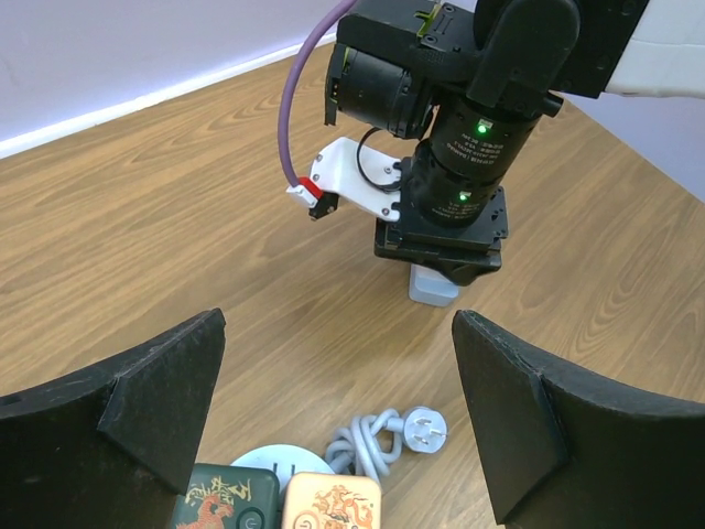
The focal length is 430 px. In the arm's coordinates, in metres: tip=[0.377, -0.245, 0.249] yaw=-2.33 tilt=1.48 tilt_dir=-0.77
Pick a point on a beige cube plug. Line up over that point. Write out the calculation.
Beige cube plug: pixel (322, 500)
Going straight down, the gripper lands at: (300, 443)
Offset right in the picture: about 0.012 m
Offset up in the picture: about -0.043 m
Picture right, in the arm's axes = (cos(yaw), sin(yaw)) = (cos(-2.33), sin(-2.33)) = (-0.688, -0.725)
Picture up, in the arm's axes = (-sin(yaw), cos(yaw)) = (0.725, -0.688)
Move = offset right * picture right + offset up * picture up = 0.012 * (-0.688, -0.725) + (-0.043) * (0.725, -0.688) = (-0.039, 0.021) m
Target = tip + move = (0.377, -0.245) + (-0.039, 0.021) = (0.338, -0.224) m
Distance to move = sqrt((-0.039)^2 + 0.021^2) = 0.044 m
Already lined up (within 0.02 m)? 0.044 >= 0.02, so no
